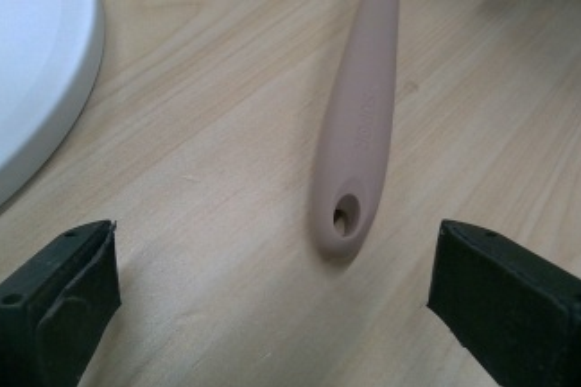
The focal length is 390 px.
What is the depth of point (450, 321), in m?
0.085
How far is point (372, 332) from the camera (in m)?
0.116
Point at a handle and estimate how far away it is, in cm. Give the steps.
Pixel: (355, 129)
Endpoints: (325, 123), (390, 133)
Apparent span = sqrt((390 - 325)**2 + (133 - 123)**2) = 66 px
True span ~ 2.4 cm
Depth = focal length * true span / apparent span = 390 * 2.4 / 66 = 14.2 cm
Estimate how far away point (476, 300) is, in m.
0.077
